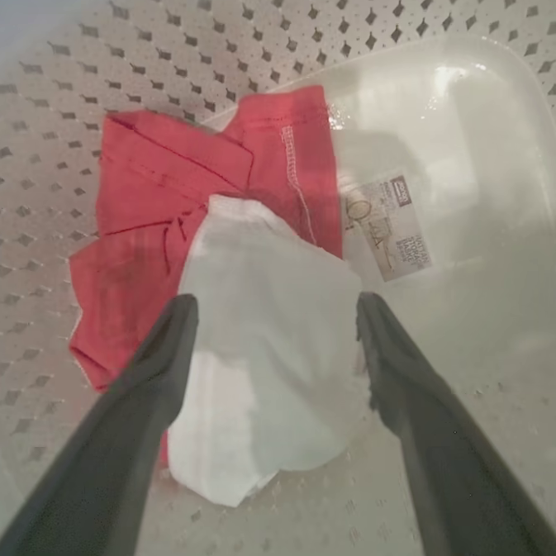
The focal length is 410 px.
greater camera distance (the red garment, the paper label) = The paper label
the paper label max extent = 5.8 centimetres
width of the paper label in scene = 3.4 centimetres
